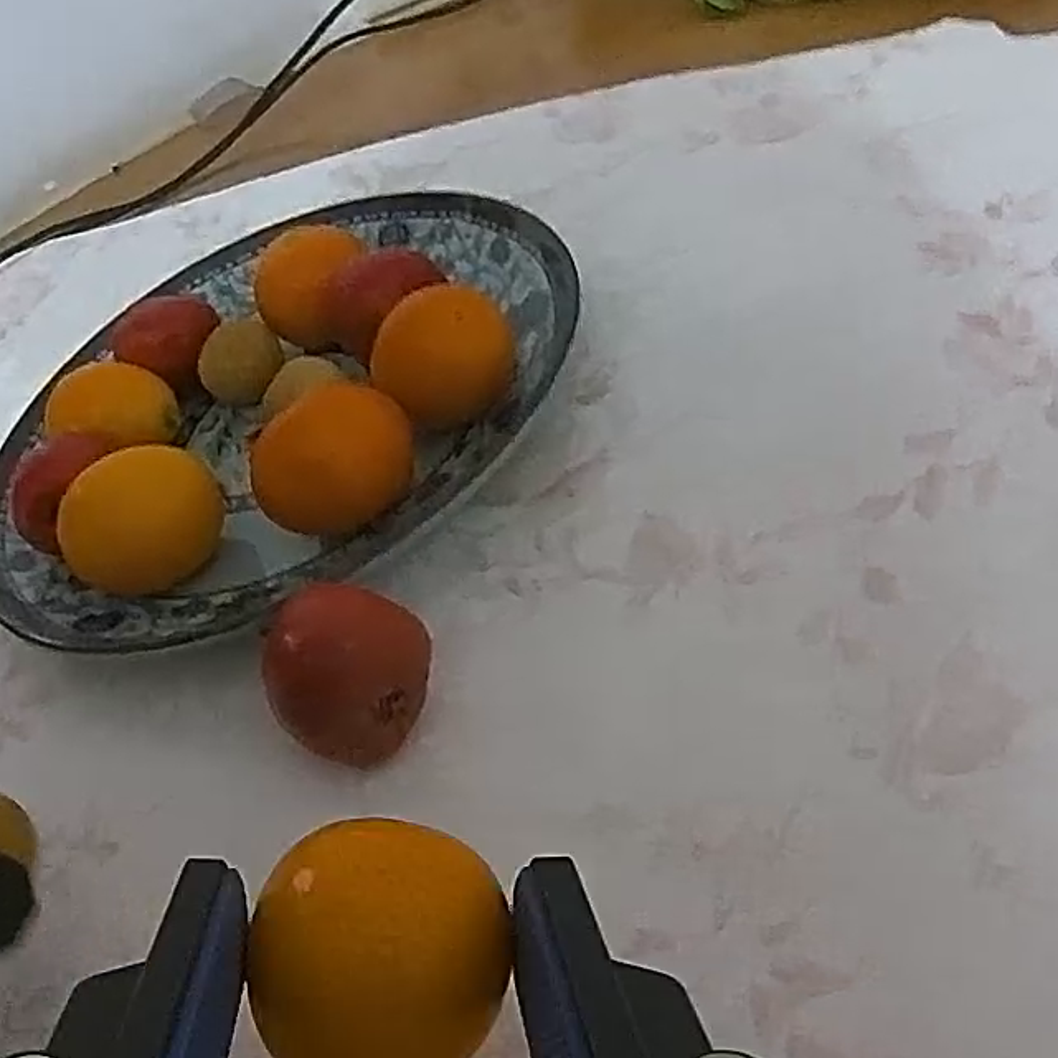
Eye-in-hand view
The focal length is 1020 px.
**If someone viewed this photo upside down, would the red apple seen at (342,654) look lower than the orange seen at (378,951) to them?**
yes

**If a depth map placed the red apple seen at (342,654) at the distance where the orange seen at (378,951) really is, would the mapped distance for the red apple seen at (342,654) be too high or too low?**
too low

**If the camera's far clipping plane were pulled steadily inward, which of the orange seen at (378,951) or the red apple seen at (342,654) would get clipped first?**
the red apple

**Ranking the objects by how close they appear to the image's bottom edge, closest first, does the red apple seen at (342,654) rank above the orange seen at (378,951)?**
no

